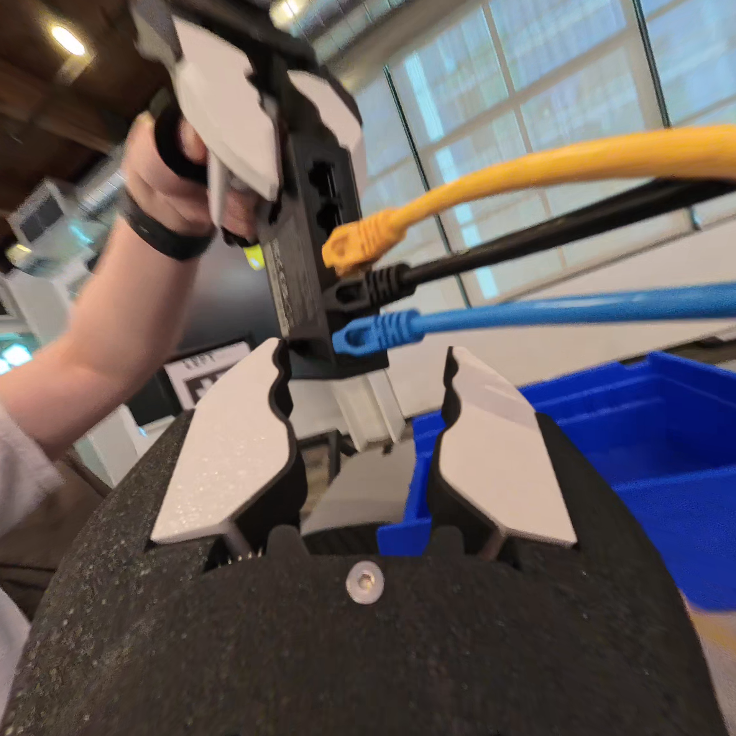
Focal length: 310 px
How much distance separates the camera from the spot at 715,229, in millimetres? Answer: 2054 millimetres.
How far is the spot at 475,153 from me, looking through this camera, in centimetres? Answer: 241.7 centimetres.
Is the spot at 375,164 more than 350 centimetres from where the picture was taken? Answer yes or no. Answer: No.
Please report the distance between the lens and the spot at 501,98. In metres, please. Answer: 2.289 metres.
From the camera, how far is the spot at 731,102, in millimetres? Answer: 1953 millimetres.
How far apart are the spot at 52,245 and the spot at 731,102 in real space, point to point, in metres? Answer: 5.253 metres.
